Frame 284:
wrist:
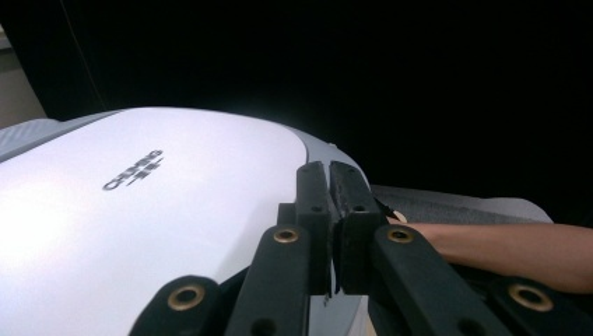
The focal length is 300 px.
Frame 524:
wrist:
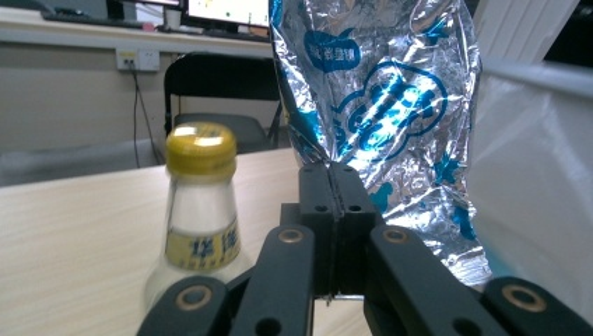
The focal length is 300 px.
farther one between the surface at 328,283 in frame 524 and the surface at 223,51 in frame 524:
the surface at 223,51 in frame 524
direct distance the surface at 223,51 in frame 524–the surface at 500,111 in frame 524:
1.60m
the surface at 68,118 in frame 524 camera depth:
1.36m
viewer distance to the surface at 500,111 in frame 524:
0.19m
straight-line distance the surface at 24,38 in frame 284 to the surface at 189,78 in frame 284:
0.60m
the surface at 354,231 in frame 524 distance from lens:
0.08m
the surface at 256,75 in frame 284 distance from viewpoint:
1.20m
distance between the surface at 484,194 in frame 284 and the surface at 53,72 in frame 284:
1.79m
